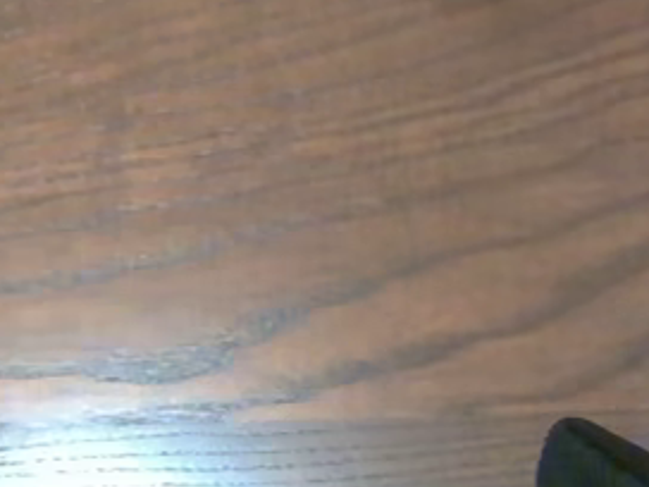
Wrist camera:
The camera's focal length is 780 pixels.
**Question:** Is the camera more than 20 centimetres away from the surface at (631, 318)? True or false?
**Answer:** true

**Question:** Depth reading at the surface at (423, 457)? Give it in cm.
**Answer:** approximately 24.5 centimetres

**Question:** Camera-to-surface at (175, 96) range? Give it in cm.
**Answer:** approximately 24.3 centimetres

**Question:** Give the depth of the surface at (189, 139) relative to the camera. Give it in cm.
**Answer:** approximately 24.4 centimetres

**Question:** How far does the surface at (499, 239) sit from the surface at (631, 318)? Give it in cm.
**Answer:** approximately 4.0 centimetres

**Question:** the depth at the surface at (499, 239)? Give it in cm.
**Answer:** approximately 24.0 centimetres

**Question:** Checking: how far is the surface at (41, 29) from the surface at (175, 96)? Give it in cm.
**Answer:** approximately 5.3 centimetres

